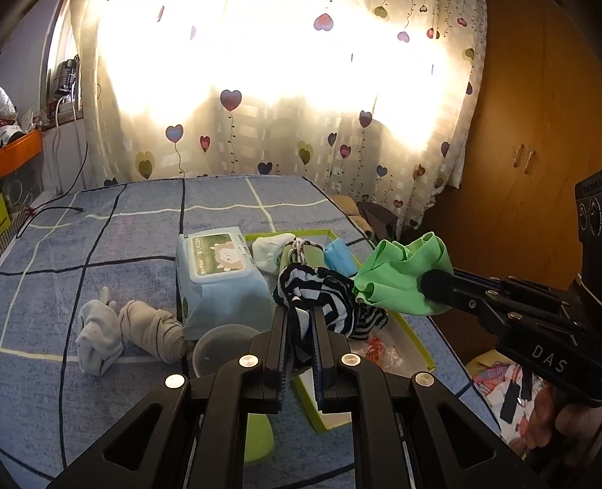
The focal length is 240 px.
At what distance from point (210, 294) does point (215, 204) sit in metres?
0.303

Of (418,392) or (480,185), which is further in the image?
(480,185)

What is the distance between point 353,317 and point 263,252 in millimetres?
203

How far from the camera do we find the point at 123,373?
0.559 feet

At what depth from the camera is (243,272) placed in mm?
235

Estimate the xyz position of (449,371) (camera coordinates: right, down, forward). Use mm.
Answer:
(203, 169, 245)

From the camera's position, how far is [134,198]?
0.431m

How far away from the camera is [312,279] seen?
129mm

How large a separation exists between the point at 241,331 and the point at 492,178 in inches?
39.11

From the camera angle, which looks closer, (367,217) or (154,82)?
(154,82)

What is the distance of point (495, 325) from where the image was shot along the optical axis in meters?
0.082

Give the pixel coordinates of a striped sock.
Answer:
(317, 299)

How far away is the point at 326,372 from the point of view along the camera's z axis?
0.239ft

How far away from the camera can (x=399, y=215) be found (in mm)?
987

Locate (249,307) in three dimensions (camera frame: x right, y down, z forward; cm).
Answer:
(-5.1, 6.2, 22.8)

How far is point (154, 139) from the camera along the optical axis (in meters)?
0.474

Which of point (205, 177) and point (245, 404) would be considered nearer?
point (245, 404)

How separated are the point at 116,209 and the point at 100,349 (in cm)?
34.9
